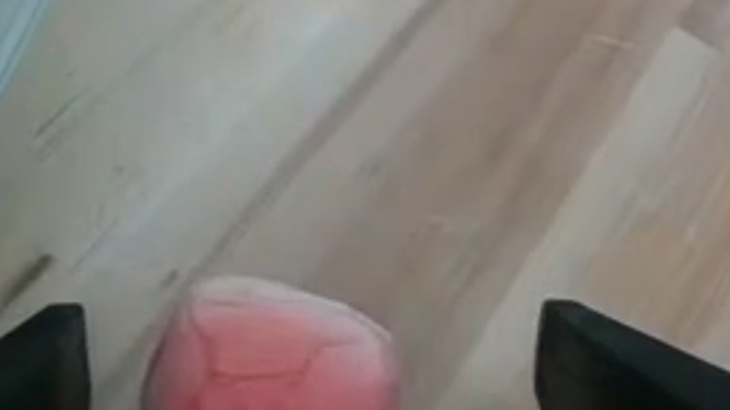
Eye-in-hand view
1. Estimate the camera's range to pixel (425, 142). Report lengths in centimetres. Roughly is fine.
Around 13 centimetres.
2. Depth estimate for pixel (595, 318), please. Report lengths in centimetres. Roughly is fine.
Around 11 centimetres.
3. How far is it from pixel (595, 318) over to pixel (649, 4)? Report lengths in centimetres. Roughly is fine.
Around 7 centimetres.
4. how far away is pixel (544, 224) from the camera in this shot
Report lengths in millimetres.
Around 128 millimetres.
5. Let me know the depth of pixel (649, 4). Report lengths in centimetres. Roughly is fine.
Around 15 centimetres.
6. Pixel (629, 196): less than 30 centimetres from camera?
Yes.
